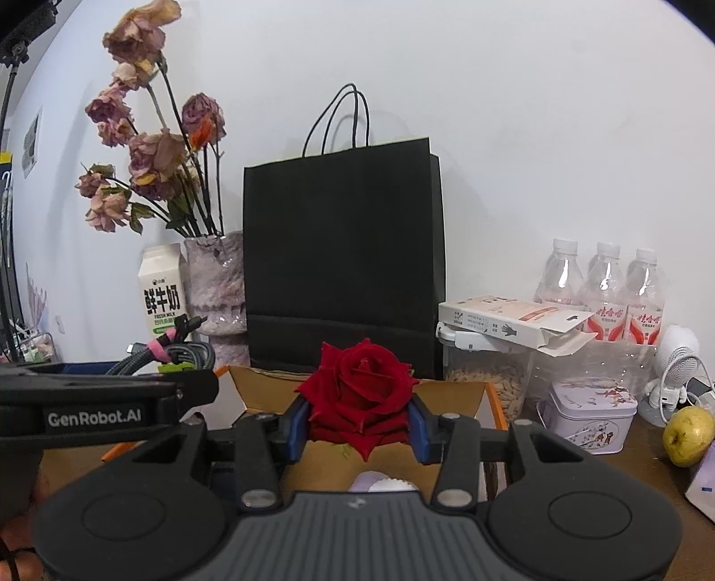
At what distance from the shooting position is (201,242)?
1.348ft

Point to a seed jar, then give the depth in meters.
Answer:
[509, 389], 0.340 meters

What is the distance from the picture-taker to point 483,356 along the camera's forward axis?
13.56 inches

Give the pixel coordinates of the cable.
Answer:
(179, 352)

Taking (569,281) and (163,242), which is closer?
(569,281)

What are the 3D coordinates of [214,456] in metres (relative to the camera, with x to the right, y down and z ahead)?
(-0.043, 0.040, 0.087)

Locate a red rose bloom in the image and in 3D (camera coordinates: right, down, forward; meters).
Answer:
[363, 384], at (0.002, 0.024, 0.129)

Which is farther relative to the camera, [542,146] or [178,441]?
[542,146]

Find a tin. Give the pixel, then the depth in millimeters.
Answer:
(590, 411), 275 millimeters

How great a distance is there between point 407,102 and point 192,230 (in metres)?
0.369

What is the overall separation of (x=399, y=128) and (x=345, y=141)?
8.2 centimetres

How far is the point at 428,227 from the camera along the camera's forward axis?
0.311m

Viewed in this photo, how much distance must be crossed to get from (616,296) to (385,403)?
38.6 centimetres

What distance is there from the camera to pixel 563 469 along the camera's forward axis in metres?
0.058

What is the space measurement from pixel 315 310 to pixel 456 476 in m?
0.343

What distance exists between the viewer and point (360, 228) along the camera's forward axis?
13.66 inches

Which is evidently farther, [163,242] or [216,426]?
[163,242]

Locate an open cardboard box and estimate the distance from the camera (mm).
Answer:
[267,391], 406 mm

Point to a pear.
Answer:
(686,436)

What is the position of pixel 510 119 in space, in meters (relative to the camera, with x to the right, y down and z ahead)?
(0.198, -0.266, 0.342)

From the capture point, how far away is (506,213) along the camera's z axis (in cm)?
38.4

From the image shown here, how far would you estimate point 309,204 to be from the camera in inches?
14.43

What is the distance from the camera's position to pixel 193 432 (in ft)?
0.268
